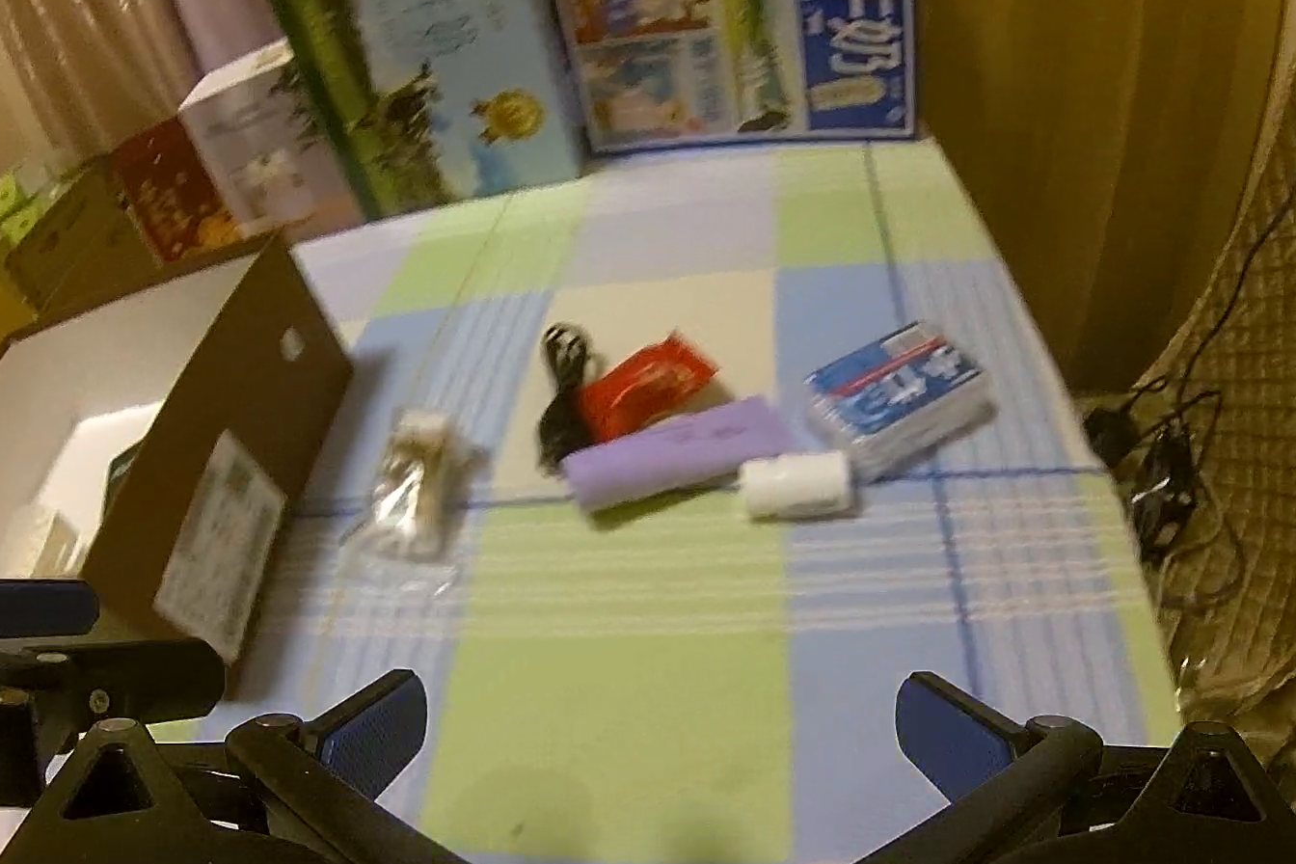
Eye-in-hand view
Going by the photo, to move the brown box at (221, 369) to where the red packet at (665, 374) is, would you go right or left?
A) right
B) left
A
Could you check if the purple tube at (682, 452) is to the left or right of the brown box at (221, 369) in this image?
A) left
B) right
B
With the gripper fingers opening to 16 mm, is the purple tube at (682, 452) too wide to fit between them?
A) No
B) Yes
B
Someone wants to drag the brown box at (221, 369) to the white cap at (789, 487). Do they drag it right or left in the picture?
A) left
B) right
B
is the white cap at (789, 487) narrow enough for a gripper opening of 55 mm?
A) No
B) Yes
B
